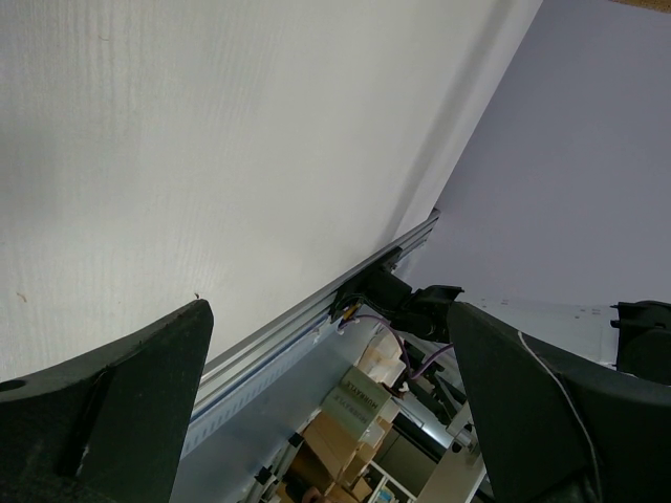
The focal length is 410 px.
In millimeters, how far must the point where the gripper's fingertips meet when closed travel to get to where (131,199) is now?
108

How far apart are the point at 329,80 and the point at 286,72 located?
4.5cm

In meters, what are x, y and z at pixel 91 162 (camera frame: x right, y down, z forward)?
(-0.097, -0.036, 0.160)

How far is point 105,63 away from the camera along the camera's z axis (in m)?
0.14

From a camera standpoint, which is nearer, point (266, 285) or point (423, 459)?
point (266, 285)

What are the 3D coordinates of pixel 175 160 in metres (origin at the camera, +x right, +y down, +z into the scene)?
(-0.077, -0.045, 0.194)

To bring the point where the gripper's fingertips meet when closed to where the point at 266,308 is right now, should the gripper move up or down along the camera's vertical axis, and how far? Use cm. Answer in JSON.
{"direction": "down", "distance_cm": 3.1}

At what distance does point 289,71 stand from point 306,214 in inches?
5.40

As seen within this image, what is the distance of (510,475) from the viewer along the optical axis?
0.320ft

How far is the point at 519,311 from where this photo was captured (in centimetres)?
52.3

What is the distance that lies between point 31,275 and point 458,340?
0.17 meters

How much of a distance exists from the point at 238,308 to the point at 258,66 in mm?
197

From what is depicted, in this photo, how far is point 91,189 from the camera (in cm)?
16.6

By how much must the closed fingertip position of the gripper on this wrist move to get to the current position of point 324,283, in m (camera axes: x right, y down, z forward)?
(-0.013, 0.015, 0.343)

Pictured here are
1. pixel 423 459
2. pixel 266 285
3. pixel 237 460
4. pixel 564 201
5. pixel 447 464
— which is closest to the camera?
pixel 266 285

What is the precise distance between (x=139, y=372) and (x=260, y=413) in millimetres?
525

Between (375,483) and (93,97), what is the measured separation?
11.815 ft

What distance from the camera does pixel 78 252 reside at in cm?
17.7

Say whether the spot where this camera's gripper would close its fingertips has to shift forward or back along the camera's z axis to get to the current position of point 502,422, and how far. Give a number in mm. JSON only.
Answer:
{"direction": "back", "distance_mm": 48}

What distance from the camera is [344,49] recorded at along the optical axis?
0.843 ft

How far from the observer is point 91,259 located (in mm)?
186

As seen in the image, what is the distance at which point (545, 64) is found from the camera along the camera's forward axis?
27.26 inches

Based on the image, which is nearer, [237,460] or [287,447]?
[237,460]

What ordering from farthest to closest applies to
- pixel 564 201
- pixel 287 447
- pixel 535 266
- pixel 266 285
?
1. pixel 287 447
2. pixel 535 266
3. pixel 564 201
4. pixel 266 285

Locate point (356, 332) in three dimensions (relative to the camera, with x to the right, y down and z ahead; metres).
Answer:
(0.041, 0.159, 0.842)

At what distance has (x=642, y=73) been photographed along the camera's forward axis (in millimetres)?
634

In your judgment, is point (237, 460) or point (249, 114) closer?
point (249, 114)
